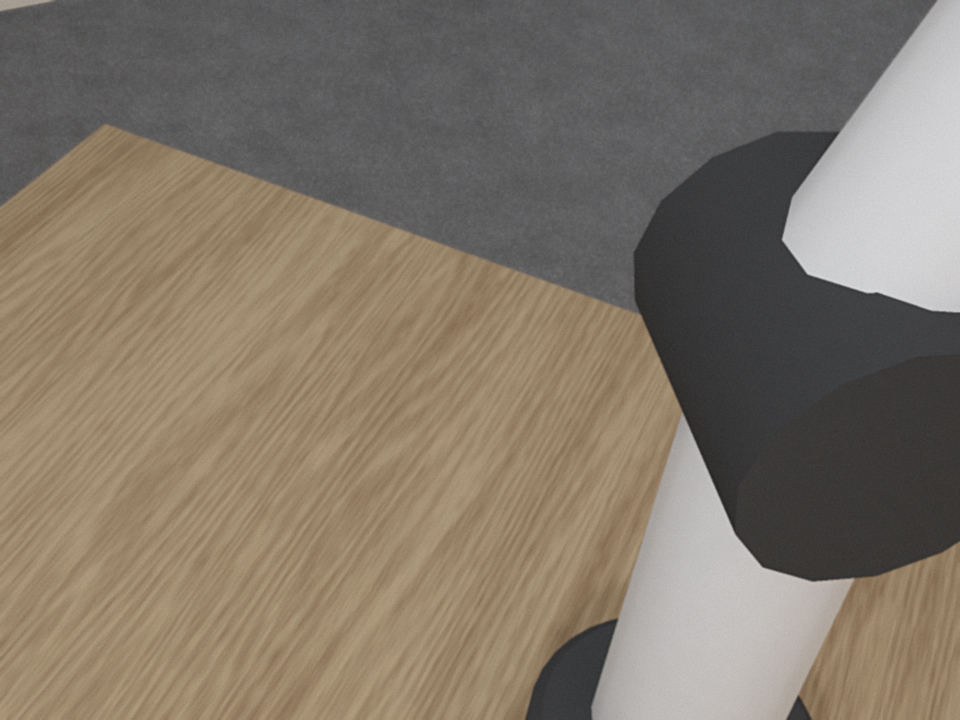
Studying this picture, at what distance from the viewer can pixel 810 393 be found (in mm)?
265

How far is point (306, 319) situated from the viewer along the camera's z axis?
1.934ft

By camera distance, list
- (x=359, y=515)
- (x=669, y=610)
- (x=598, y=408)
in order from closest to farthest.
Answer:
(x=669, y=610) < (x=359, y=515) < (x=598, y=408)

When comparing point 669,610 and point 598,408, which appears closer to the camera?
point 669,610

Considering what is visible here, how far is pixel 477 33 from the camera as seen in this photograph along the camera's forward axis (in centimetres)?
208.2

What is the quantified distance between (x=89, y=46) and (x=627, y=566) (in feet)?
5.342

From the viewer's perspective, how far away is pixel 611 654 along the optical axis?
0.396 metres

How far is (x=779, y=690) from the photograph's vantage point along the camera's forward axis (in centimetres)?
36.0

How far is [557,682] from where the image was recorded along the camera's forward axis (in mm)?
425

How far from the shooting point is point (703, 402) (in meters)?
0.292

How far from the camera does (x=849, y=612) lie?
0.505 meters

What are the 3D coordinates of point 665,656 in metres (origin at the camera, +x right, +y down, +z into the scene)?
(0.049, 0.079, 0.360)

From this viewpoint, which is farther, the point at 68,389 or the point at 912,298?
the point at 68,389

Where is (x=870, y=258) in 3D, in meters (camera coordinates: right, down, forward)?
(0.078, -0.020, 0.272)

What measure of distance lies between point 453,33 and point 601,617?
169.3cm

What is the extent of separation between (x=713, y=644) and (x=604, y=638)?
0.321 feet

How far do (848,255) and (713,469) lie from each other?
0.054 metres

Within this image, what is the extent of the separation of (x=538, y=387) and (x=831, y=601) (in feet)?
0.817

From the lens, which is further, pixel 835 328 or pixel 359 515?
pixel 359 515

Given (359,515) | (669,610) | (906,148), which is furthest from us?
(359,515)

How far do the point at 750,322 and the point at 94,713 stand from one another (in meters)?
0.267

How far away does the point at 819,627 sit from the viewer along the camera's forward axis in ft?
1.138

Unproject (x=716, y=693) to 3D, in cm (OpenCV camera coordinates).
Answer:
(6.2, 8.8, 35.8)
